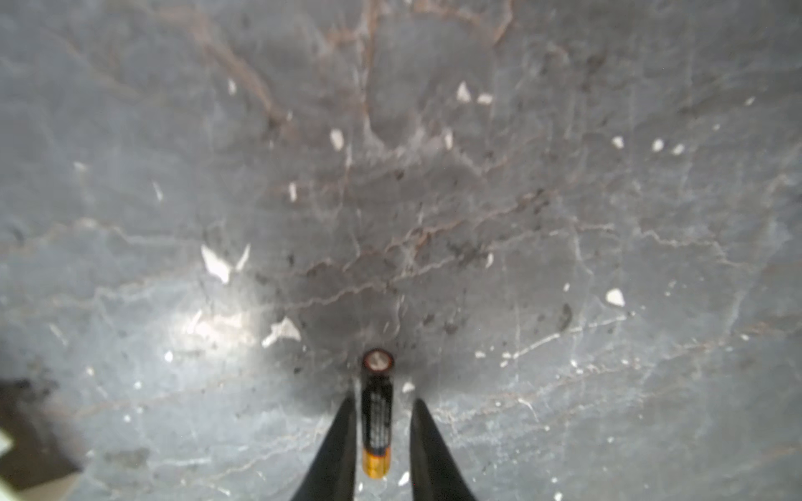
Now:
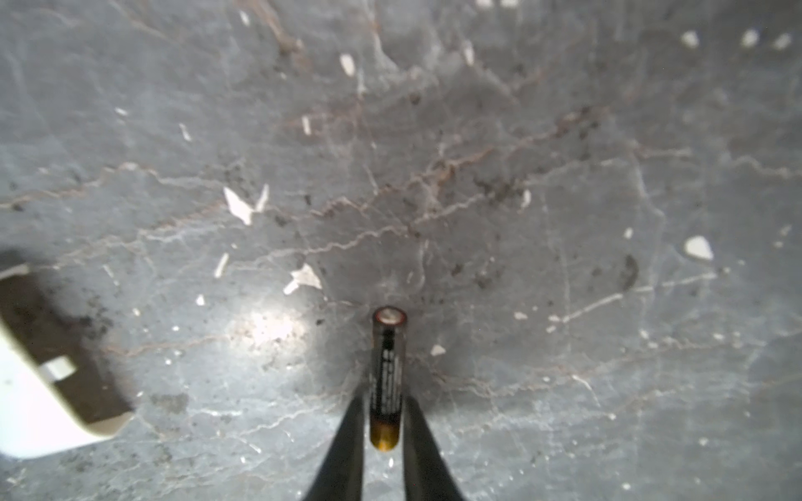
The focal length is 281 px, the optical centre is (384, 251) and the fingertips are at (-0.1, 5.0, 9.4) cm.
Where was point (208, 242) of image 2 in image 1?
[180, 299]
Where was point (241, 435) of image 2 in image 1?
[208, 480]
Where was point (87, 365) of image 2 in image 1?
[22, 430]
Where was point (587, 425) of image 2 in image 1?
[528, 437]
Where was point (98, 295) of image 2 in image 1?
[40, 356]
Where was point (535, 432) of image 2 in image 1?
[487, 447]
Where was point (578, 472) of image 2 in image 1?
[519, 474]
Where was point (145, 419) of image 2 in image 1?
[95, 478]
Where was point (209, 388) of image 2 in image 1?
[175, 440]
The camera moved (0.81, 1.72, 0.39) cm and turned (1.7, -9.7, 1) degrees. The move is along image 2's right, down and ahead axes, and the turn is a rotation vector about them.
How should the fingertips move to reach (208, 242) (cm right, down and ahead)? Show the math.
Match in image 1: (180, 299)
Lens distortion: small
With the camera's turn undone = (180, 299) rotated by (-1.7, 9.7, -1) degrees = (245, 305)
Disparity in y = 305 − 242 = 63 px
Pixels from centre = 305 − 251 = 54 px
Depth = (focal length × move down − pixels from centre × move ahead) ÷ disparity = (281 × 1.72 − 54 × 0.39) ÷ 63 = (483.32 − 21.06) ÷ 63 = 462.26 ÷ 63 = 7.3 cm
Right of the camera = (x − centre x) × depth ÷ focal length = (208 − 384) × 7.3 ÷ 281 = -4.6 cm
Down from the camera = (y − centre y) × depth ÷ focal length = (242 − 251) × 7.3 ÷ 281 = -0.2 cm
Offset = (right, down, depth) − fingertips = (-4.6, -0.2, 7.3) − (-0.1, 5.0, 9.4) = (-4.5, -5.2, -2.1) cm
Would closing now pinch that exact spot? no
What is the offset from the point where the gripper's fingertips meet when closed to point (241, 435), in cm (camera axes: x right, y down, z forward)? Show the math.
Match in image 1: (208, 480)
Lens distortion: small
With the camera's turn undone = (208, 480) rotated by (-1.7, 9.7, -1) degrees = (269, 477)
Disparity in y = 477 − 435 = 42 px
Pixels from centre = 477 − 251 = 226 px
Depth = (focal length × move down − pixels from centre × move ahead) ÷ disparity = (281 × 1.72 − 226 × 0.39) ÷ 42 = (483.32 − 88.14) ÷ 42 = 395.18 ÷ 42 = 9.4 cm
Right of the camera ≈ -4.8 cm
Down from the camera ≈ 5.8 cm
Offset = (right, down, depth) − fingertips = (-4.8, 5.8, 9.4) − (-0.1, 5.0, 9.4) = (-4.7, 0.8, 0.0) cm
Would closing now pinch that exact spot? maybe
